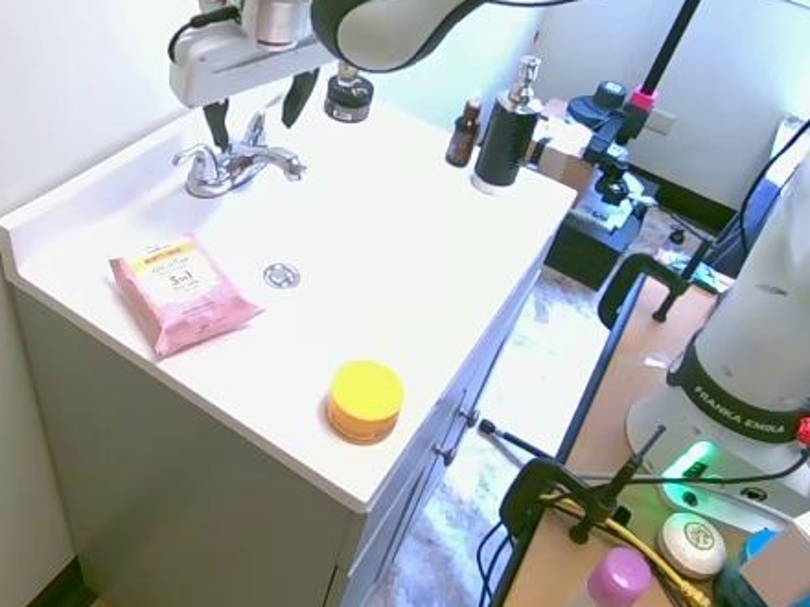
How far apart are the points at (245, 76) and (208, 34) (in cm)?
6.6
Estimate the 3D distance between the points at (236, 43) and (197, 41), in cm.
3.6
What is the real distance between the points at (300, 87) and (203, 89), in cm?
13.5
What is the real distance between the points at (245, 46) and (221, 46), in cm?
2.7
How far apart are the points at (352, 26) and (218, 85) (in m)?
0.207
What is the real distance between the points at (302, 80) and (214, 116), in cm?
10.5
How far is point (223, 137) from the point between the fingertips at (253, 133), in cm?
5.5
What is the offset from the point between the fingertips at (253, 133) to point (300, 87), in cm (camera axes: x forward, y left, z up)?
-4.2, -5.6, 4.3
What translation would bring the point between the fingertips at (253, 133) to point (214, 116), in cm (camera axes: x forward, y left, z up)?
-7.7, 3.2, 0.4
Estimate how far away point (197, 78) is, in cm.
68.0
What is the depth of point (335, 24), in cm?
54.3
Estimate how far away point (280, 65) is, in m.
0.733
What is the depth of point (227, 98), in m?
0.740
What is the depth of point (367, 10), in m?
0.529
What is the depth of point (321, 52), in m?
0.753
